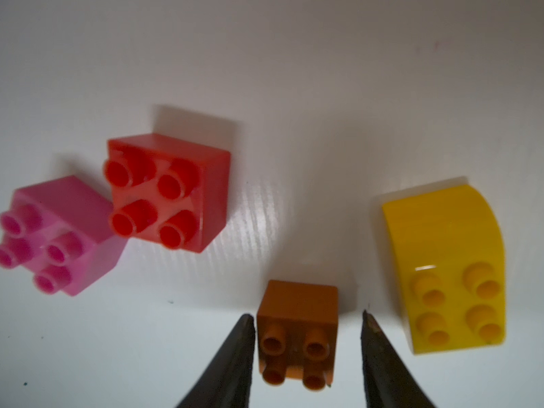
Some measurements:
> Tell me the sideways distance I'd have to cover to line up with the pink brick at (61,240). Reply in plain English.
Centering the tool tip on the pink brick at (61,240) calls for a sideways translation of 3.4 inches left.
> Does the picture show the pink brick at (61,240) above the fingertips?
Yes.
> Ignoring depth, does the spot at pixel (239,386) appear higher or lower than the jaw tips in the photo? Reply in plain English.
In the photo, the spot at pixel (239,386) appears lower than the jaw tips.
